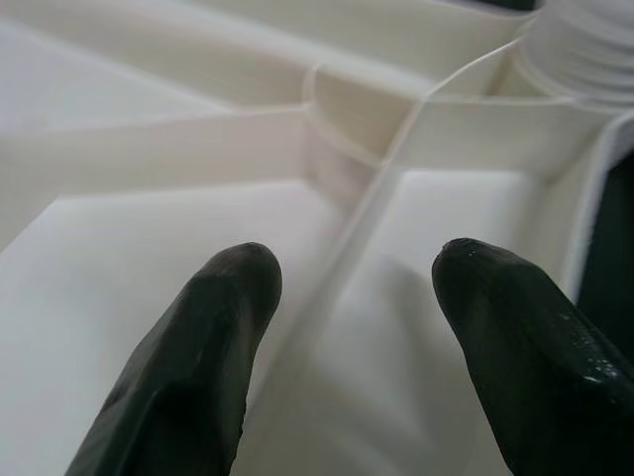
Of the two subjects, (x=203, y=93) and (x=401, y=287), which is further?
(x=203, y=93)

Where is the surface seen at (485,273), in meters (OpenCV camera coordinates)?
(0.032, 0.008, 0.077)

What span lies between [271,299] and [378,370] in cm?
3.8

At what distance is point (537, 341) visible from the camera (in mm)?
60

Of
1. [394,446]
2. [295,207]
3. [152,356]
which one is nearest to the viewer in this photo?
[152,356]

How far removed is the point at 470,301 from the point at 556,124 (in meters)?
0.09

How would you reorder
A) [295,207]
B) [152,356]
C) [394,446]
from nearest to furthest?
[152,356], [394,446], [295,207]

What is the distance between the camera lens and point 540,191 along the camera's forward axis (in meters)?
0.14

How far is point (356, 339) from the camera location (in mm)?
113

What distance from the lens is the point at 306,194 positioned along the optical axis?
6.24 inches

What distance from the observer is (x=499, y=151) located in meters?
0.14

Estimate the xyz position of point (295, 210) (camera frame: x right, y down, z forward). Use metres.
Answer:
(-0.009, -0.009, 0.154)

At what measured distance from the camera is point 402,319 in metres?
0.12

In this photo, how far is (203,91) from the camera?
0.628 ft

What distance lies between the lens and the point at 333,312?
11.8cm

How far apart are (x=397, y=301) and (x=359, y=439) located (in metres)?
0.04

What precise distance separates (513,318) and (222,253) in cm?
6.5

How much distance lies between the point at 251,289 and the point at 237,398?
0.02 m

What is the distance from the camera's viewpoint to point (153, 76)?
20.1 centimetres

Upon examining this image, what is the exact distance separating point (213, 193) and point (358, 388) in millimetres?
98

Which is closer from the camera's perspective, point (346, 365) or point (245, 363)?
point (245, 363)

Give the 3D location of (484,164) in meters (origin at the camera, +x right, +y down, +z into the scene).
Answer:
(0.061, -0.026, 0.146)

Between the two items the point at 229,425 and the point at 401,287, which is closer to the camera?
the point at 229,425
